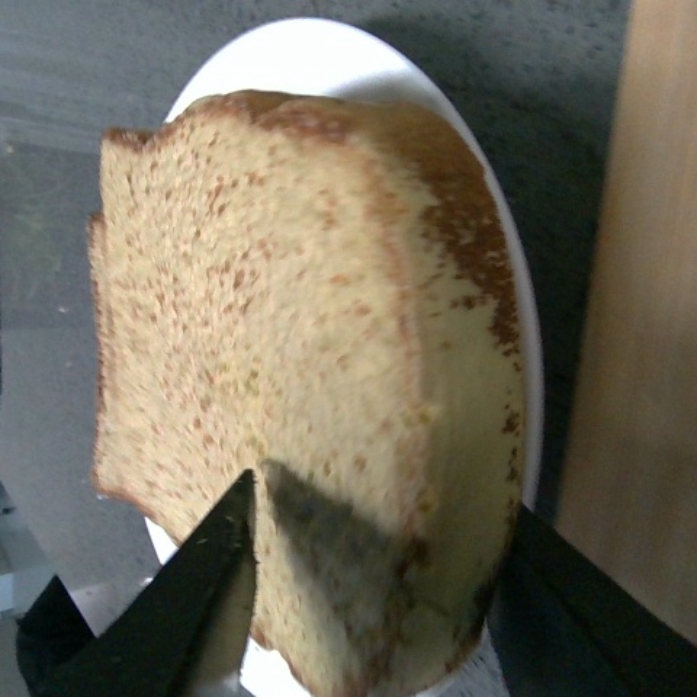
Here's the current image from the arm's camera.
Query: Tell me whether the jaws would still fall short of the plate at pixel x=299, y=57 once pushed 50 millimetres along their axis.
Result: yes
